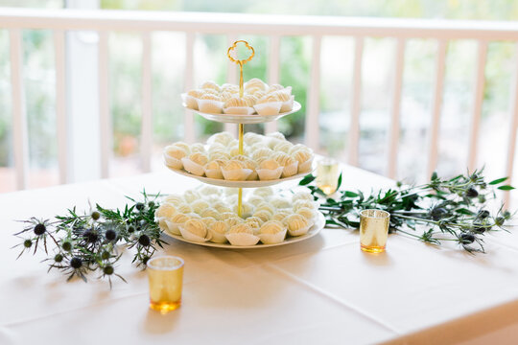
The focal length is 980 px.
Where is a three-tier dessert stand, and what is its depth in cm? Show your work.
Pixel: (241, 142)
Edge pixels: (231, 46), (262, 245)
Size in the image = sqrt((262 - 231)^2 + (245 - 46)^2) = 201 px
Physical size: about 32.0 cm
Distance from the camera = focal length * physical size / size in the image = 980 * 32.0 / 201 = 156.0 cm
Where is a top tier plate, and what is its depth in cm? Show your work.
Pixel: (245, 117)
Edge pixels: (183, 106), (299, 109)
Size in the image = sqrt((299 - 183)^2 + (109 - 106)^2) = 116 px
Physical size: about 18.4 cm
Distance from the camera = focal length * physical size / size in the image = 980 * 18.4 / 116 = 155.4 cm
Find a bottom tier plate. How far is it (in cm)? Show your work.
Pixel: (288, 239)
Edge pixels: (163, 233), (324, 225)
Size in the image = sqrt((324 - 163)^2 + (233 - 225)^2) = 161 px
Physical size: about 27.0 cm
Distance from the camera = focal length * physical size / size in the image = 980 * 27.0 / 161 = 164.3 cm
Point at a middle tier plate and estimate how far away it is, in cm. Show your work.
Pixel: (239, 183)
Edge pixels: (166, 166), (310, 172)
Size in the image = sqrt((310 - 166)^2 + (172 - 166)^2) = 144 px
Physical size: about 22.8 cm
Distance from the camera = focal length * physical size / size in the image = 980 * 22.8 / 144 = 155.2 cm
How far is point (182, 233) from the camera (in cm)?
156.7
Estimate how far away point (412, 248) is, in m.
1.627
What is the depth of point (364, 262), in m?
1.564
